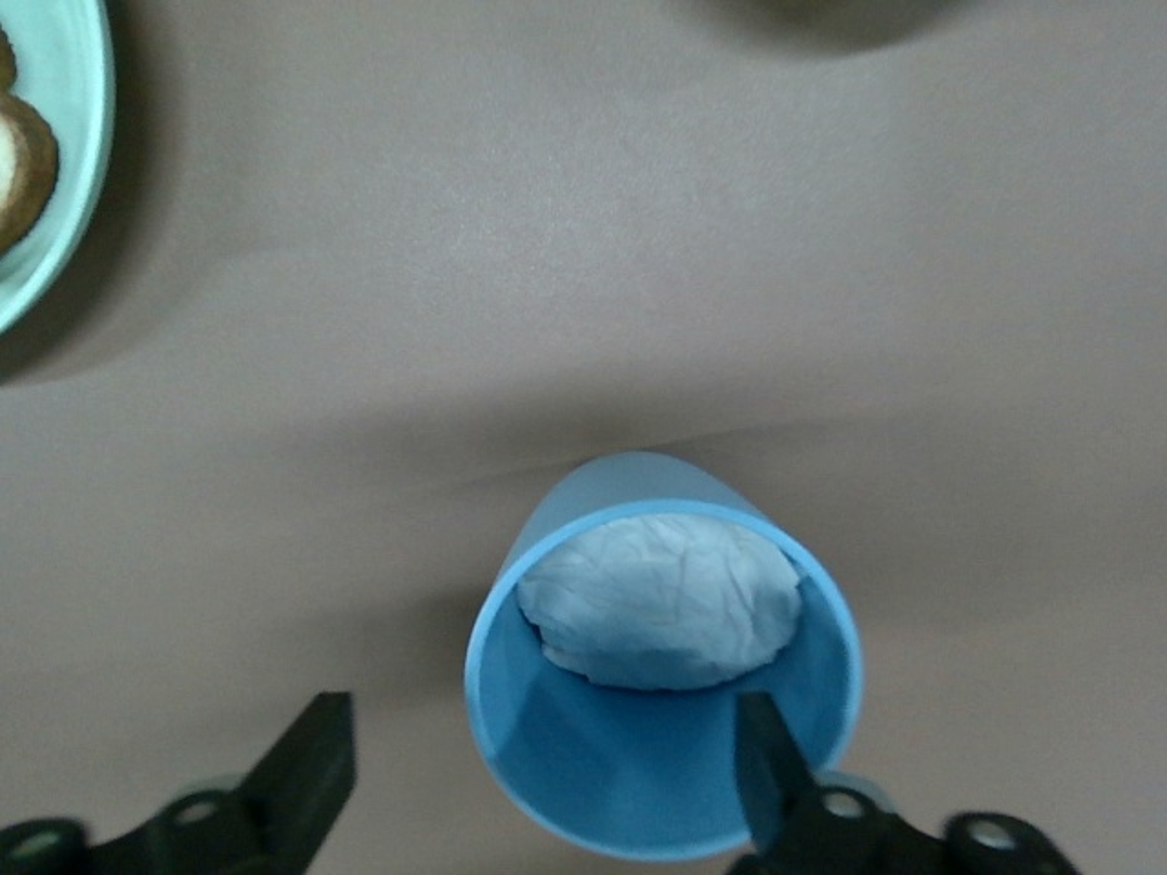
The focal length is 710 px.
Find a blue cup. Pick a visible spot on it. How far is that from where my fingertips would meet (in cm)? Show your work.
Where the fingertips would meet: pixel (544, 712), depth: about 16.4 cm
Blue cup: pixel (622, 770), depth: about 16.9 cm
Forward = object depth - fingertip depth = 16.9 - 16.4 = 0.5 cm
Right of the fingertips: about 1.8 cm
Down from the fingertips: about 1.6 cm
Total distance = sqrt(forward^2 + right^2 + down^2) = sqrt(0.5^2 + 1.8^2 + 1.6^2) = 2.5 cm
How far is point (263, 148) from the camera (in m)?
0.217
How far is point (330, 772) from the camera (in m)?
0.140
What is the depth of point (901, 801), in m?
0.264
